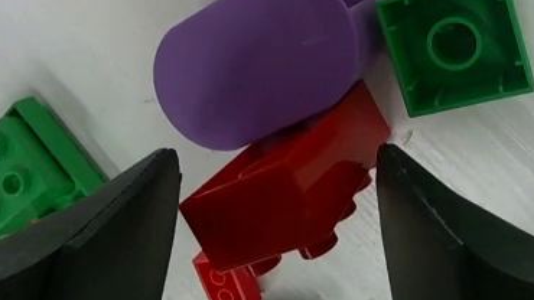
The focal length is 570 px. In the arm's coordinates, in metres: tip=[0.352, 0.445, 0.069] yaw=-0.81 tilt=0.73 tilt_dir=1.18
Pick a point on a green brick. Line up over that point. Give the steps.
Green brick: pixel (453, 36)
Spot straight below the gripper: (277, 158)
Error right in the picture: about 0.041 m
Error up in the picture: about 0.030 m
Picture right, in the arm's axes = (cos(yaw), sin(yaw)) = (cos(-0.81), sin(-0.81)) = (0.689, -0.724)
Picture up, in the arm's axes = (-sin(yaw), cos(yaw)) = (0.724, 0.689)
Move = error right * picture right + error up * picture up = 0.041 * (0.689, -0.724) + 0.030 * (0.724, 0.689) = (0.050, -0.009) m
Target = tip + move = (0.352, 0.445) + (0.050, -0.009) = (0.402, 0.436) m
Length of the move = sqrt(0.050^2 + (-0.009)^2) = 0.051 m
Lined up before the move (within 0.02 m)? 0.051 >= 0.02, so no
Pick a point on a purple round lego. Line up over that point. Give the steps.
Purple round lego: pixel (270, 55)
Spot straight below the gripper: (277, 158)
Error right in the picture: about -0.001 m
Error up in the picture: about 0.027 m
Picture right, in the arm's axes = (cos(yaw), sin(yaw)) = (cos(-0.81), sin(-0.81)) = (0.689, -0.724)
Picture up, in the arm's axes = (-sin(yaw), cos(yaw)) = (0.724, 0.689)
Move = error right * picture right + error up * picture up = -0.001 * (0.689, -0.724) + 0.027 * (0.724, 0.689) = (0.019, 0.019) m
Target = tip + move = (0.352, 0.445) + (0.019, 0.019) = (0.371, 0.464) m
Length of the move = sqrt(0.019^2 + 0.019^2) = 0.027 m
Lined up before the move (within 0.02 m)? 0.027 >= 0.02, so no
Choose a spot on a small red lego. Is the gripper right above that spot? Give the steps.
Small red lego: pixel (280, 196)
Spot straight below the gripper: (277, 158)
Error right in the picture: about 0.011 m
Error up in the picture: about 0.001 m
Picture right, in the arm's axes = (cos(yaw), sin(yaw)) = (cos(-0.81), sin(-0.81)) = (0.689, -0.724)
Picture up, in the arm's axes = (-sin(yaw), cos(yaw)) = (0.724, 0.689)
Move = error right * picture right + error up * picture up = 0.011 * (0.689, -0.724) + 0.001 * (0.724, 0.689) = (0.008, -0.007) m
Target = tip + move = (0.352, 0.445) + (0.008, -0.007) = (0.360, 0.438) m
Length of the move = sqrt(0.008^2 + (-0.007)^2) = 0.011 m
Lined up (within 0.02 m)? 0.011 < 0.02, so yes
